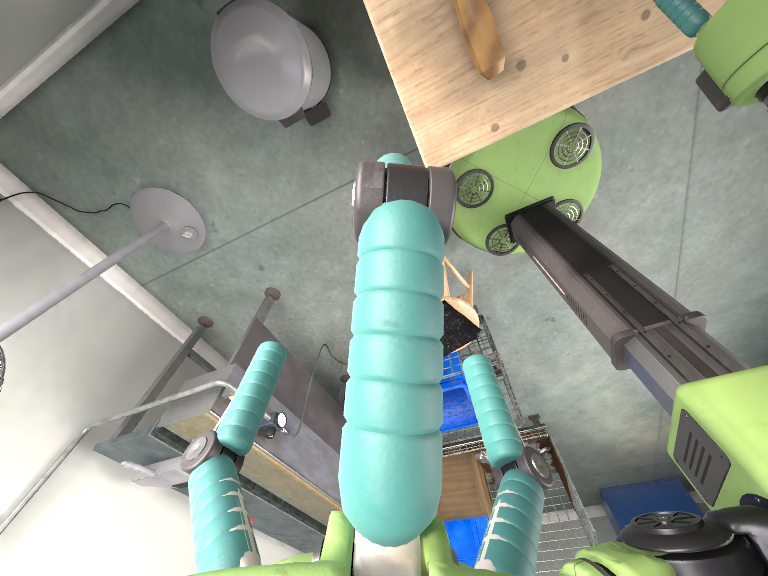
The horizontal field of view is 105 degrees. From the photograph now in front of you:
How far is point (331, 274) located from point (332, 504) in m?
1.12

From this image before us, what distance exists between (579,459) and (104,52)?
395.3 centimetres

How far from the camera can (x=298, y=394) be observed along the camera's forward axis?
1457 millimetres

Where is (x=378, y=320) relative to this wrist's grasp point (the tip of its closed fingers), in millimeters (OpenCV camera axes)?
(1, -5, -92)

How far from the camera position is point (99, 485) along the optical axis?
117.8cm

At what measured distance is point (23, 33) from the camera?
0.84 meters

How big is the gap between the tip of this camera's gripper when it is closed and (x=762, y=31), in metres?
0.28

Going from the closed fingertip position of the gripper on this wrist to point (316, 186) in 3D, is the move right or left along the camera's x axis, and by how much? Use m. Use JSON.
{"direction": "left", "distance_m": 0.290}

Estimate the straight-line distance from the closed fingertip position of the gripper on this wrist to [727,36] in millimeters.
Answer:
284

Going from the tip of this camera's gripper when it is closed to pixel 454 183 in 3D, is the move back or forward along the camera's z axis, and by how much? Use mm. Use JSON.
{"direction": "back", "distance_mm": 85}

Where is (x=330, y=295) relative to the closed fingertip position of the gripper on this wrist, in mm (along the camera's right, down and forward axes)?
(-291, 31, 1488)

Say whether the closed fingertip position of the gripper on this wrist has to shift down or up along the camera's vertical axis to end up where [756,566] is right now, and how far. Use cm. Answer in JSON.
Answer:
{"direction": "down", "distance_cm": 20.5}

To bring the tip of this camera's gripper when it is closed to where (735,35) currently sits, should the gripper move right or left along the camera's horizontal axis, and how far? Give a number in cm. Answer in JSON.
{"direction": "right", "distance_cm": 22.1}

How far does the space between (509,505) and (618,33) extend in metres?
0.43

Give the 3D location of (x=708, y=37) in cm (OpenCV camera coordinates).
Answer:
(21.7, -16.8, 19.8)

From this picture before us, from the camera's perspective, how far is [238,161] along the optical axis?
1.22 meters

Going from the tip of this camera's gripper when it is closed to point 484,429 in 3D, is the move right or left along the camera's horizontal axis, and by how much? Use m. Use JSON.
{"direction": "right", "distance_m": 0.042}

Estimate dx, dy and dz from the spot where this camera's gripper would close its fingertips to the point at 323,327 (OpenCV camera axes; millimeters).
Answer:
(-358, 225, 1625)

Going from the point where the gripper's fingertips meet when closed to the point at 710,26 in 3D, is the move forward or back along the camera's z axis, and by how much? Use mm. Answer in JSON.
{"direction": "forward", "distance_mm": 64}

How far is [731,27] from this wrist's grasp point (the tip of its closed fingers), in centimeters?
28.4
